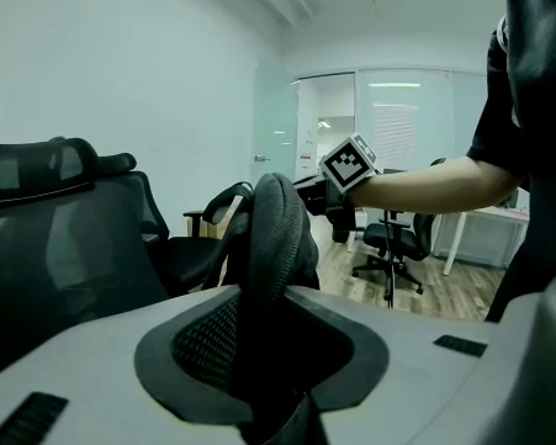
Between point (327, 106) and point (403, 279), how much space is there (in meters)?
2.61

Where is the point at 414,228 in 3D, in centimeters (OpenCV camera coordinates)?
(118.8, 8.1, 146.3)

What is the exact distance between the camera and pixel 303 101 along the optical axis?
271.2 centimetres

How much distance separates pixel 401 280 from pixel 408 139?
179.1cm

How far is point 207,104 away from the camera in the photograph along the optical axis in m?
1.57

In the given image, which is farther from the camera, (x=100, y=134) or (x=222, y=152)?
(x=222, y=152)

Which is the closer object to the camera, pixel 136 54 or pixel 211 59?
pixel 136 54

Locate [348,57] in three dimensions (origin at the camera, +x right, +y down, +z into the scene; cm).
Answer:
(111.8, -237.5, 205.8)

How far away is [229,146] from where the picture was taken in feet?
6.49

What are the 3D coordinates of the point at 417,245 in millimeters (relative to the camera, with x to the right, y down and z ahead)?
(1107, 210, 1336)

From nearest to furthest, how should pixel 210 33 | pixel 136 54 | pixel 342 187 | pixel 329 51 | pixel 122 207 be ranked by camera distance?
1. pixel 342 187
2. pixel 122 207
3. pixel 136 54
4. pixel 210 33
5. pixel 329 51

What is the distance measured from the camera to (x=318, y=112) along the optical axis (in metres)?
2.70

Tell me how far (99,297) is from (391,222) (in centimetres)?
164.0

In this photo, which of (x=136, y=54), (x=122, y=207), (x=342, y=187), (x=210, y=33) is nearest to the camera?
(x=342, y=187)

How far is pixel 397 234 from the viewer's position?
1.32 meters

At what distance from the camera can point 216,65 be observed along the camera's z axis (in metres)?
1.50

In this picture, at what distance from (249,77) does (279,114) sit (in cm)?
69.8

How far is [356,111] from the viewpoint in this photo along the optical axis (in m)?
2.28

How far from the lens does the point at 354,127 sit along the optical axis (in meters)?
2.39

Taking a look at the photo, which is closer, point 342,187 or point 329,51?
point 342,187

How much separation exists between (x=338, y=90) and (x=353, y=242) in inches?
89.05

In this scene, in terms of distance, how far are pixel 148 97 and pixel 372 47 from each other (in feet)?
9.81

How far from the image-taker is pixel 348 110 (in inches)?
96.62
